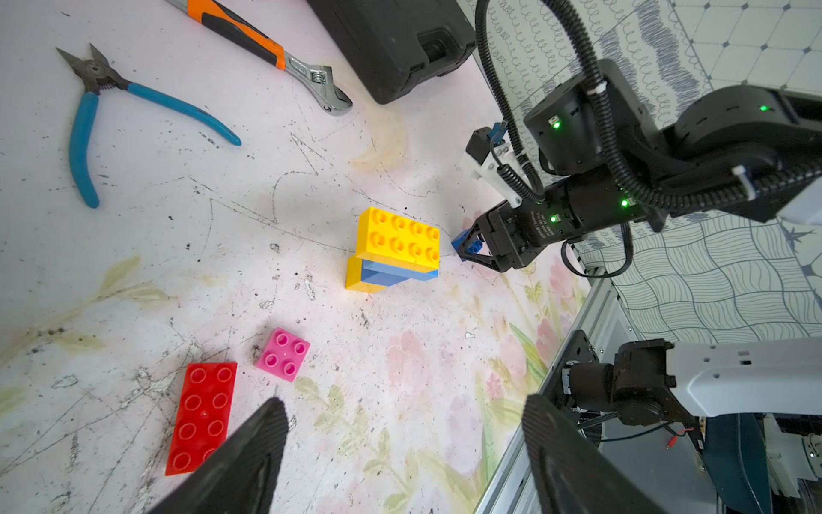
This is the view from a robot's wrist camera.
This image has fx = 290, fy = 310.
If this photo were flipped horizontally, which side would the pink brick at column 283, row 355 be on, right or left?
right
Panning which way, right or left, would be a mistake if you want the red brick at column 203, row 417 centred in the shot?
right
